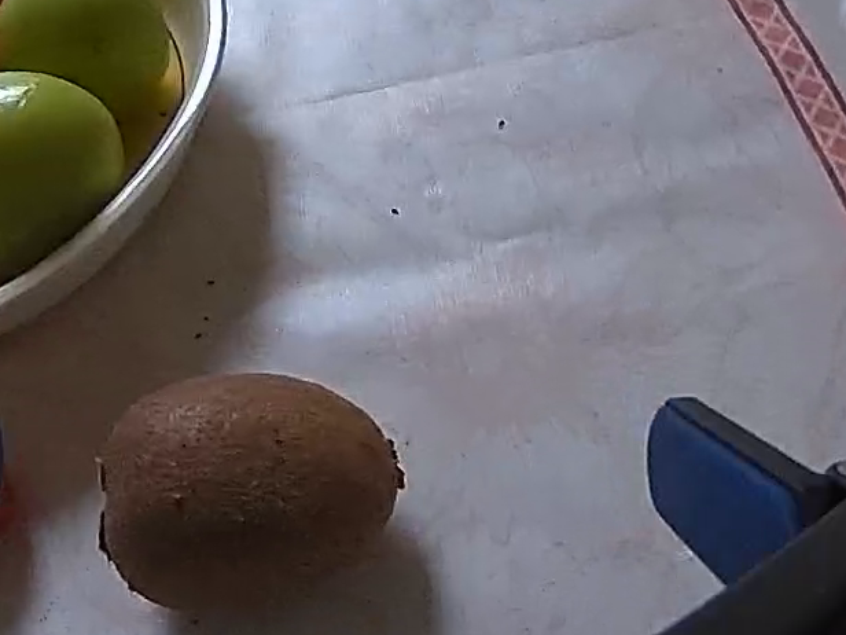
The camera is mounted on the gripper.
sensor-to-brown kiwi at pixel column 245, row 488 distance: 19 centimeters.
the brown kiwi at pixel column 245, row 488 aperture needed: 6 centimeters.
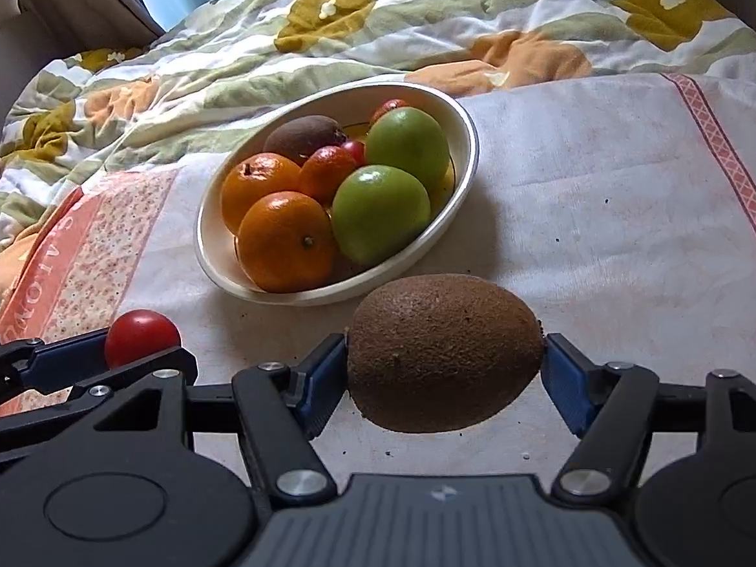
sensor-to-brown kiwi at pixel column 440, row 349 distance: 12 centimeters.
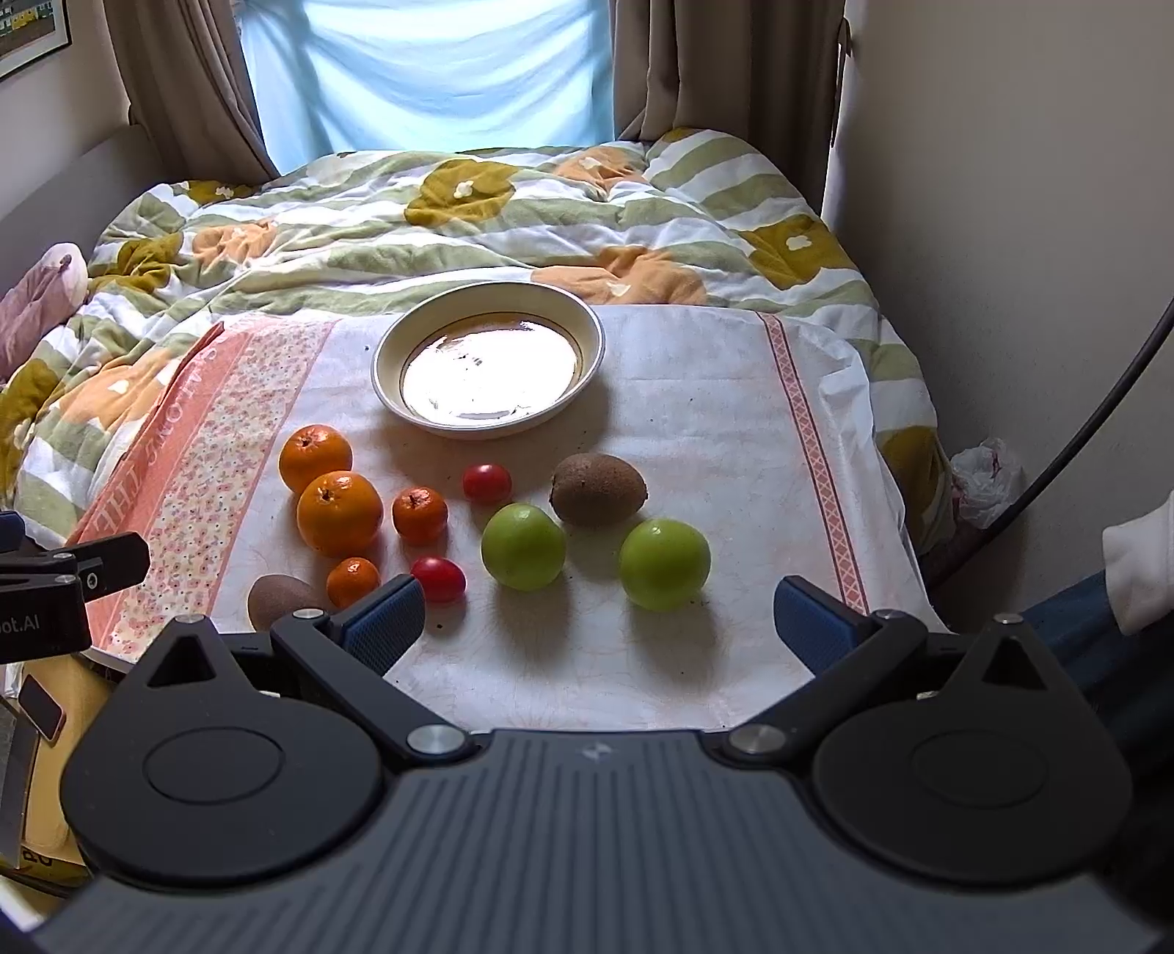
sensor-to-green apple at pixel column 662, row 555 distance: 31 centimeters.
